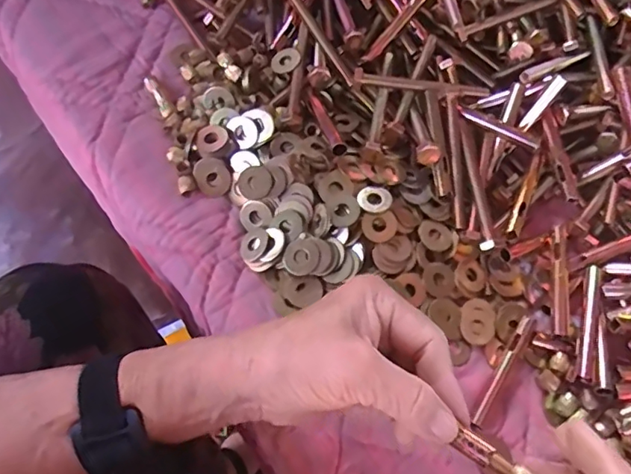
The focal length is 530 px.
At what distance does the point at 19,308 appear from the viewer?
0.322 meters

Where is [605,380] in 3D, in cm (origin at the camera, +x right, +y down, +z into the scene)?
(19.0, 9.4, 34.3)

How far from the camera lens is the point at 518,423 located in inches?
13.71

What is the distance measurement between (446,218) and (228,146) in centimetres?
17.0

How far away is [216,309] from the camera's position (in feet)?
1.170

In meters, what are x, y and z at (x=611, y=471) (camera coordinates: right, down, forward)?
(0.123, 0.097, 0.217)

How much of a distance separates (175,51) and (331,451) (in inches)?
13.02

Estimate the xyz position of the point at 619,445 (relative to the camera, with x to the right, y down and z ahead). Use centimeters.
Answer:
(19.9, 13.6, 34.1)

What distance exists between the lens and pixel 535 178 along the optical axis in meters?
0.401

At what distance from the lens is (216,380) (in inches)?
10.08

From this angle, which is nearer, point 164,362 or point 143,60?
point 164,362

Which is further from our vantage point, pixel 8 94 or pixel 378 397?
pixel 8 94

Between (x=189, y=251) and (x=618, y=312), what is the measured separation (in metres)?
0.301

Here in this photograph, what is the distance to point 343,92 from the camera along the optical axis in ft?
1.426

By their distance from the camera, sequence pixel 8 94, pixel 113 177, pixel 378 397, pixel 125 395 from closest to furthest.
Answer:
pixel 378 397 < pixel 125 395 < pixel 113 177 < pixel 8 94

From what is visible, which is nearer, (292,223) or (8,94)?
(292,223)

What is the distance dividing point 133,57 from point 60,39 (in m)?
0.056

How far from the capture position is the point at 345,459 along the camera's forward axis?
0.327 m

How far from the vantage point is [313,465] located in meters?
0.329

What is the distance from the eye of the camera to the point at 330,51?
0.428 m

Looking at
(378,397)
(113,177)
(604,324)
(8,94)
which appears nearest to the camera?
(378,397)

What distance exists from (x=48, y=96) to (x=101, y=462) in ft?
0.926

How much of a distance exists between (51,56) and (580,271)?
434 mm
